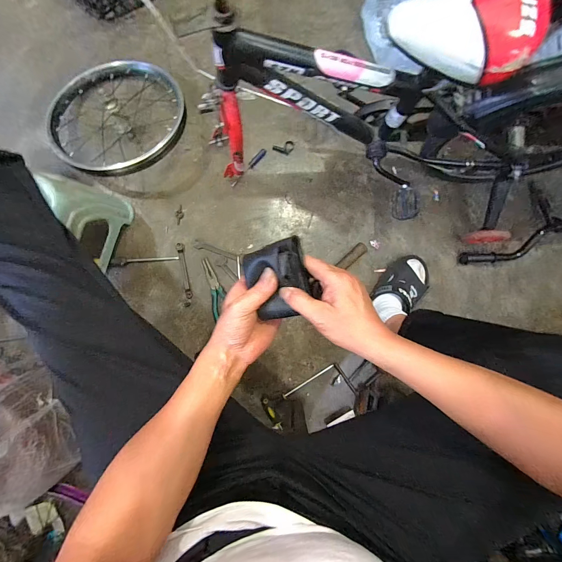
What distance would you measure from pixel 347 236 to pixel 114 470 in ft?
2.273

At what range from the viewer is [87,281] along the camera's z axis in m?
0.462

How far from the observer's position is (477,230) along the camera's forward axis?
2.703 feet

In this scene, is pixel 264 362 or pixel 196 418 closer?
pixel 196 418

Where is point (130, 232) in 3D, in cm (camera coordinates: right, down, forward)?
(-37.5, -12.0, 74.0)

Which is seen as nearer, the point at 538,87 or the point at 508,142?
the point at 538,87

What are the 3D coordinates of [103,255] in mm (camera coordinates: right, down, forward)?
(-405, -58, 676)

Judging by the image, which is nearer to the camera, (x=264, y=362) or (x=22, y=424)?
(x=22, y=424)

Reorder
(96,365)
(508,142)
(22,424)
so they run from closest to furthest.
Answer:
1. (96,365)
2. (22,424)
3. (508,142)

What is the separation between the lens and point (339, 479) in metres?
0.372

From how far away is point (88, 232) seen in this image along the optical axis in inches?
23.84

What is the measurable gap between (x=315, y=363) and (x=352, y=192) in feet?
1.563

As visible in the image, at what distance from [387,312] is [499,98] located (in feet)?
1.461

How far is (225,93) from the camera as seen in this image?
51.4cm

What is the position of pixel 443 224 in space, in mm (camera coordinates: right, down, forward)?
(456, -159, 833)

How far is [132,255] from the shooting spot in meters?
0.743

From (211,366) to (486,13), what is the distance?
0.572m

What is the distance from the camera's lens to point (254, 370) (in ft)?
2.520

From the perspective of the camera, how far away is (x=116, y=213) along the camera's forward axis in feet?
2.268

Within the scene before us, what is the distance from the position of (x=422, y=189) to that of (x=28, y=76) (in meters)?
1.061

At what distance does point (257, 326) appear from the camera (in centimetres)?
38.5

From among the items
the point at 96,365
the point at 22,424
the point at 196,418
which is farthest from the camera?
the point at 22,424

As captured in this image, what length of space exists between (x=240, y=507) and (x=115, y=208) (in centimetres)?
65.0
